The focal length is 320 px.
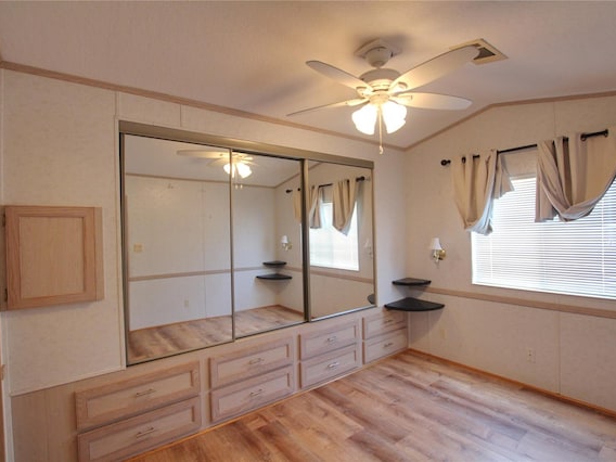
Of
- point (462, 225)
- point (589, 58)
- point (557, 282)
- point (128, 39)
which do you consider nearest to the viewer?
point (128, 39)

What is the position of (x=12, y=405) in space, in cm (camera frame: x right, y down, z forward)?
(-169, 100, 187)

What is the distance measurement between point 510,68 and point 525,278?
6.39 feet

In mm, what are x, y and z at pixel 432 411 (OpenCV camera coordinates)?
(1052, 1529, 2736)

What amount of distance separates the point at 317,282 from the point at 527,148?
2.39m

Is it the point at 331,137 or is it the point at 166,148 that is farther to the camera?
the point at 331,137

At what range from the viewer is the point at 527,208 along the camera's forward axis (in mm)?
3110

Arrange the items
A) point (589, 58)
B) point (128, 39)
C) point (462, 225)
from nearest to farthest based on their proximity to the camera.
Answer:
1. point (128, 39)
2. point (589, 58)
3. point (462, 225)

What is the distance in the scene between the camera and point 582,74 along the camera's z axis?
7.75 ft

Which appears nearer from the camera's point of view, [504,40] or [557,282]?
[504,40]

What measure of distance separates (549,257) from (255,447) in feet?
9.85

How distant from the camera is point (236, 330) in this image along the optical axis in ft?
9.19

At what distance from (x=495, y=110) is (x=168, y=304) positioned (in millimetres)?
3626

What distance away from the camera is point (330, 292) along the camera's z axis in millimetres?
3496

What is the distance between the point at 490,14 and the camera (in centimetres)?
172

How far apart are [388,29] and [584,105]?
2.09 m

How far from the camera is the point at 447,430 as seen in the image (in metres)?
2.49

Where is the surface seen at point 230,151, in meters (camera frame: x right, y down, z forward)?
(-0.65, -0.67, 2.74)

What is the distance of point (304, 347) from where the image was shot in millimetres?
3109

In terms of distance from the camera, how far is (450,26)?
1823 millimetres

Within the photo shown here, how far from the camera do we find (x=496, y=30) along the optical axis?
73.4 inches

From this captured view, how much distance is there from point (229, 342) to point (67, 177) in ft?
5.40

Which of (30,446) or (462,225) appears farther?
(462,225)
